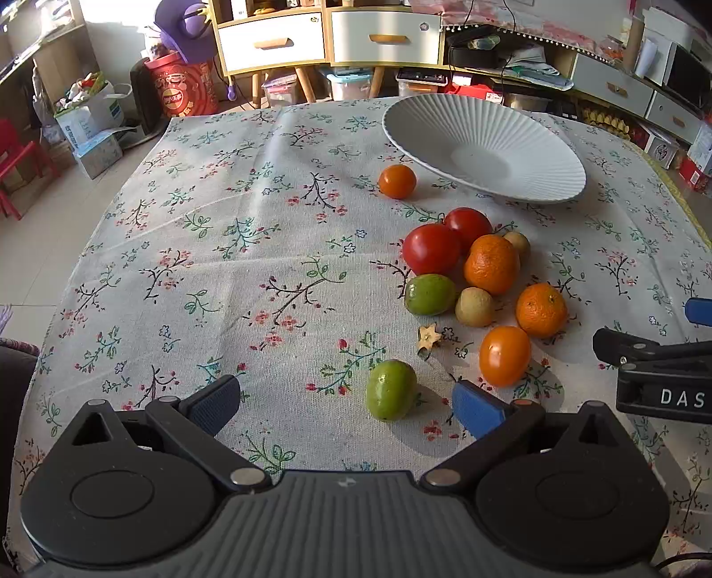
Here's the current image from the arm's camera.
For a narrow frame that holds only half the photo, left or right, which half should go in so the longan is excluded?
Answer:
left
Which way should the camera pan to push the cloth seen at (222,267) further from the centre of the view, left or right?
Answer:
right
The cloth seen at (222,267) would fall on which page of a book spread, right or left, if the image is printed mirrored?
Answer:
right
